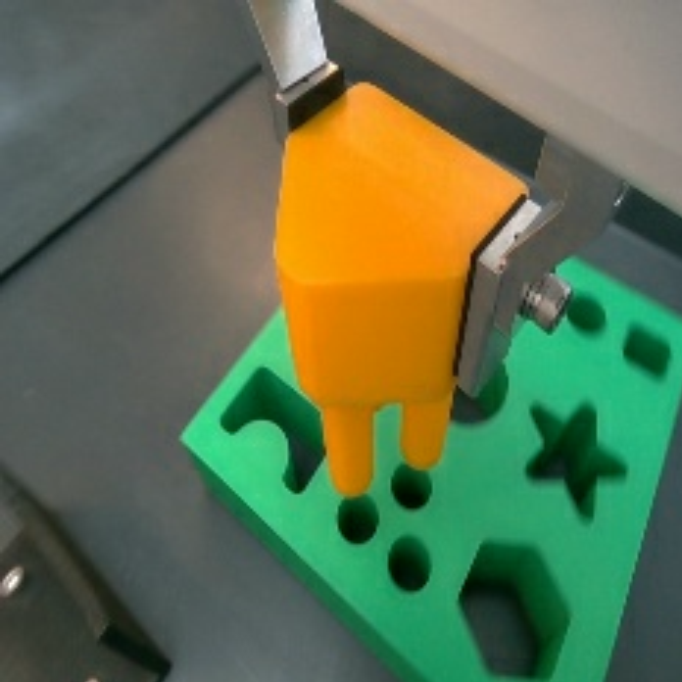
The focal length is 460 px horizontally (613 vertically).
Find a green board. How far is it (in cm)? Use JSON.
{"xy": [495, 580], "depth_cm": 26.3}
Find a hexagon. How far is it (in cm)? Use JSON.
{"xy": [515, 615], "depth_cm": 26.1}
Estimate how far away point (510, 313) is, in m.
0.110
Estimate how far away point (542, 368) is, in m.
0.277
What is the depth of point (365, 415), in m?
0.156
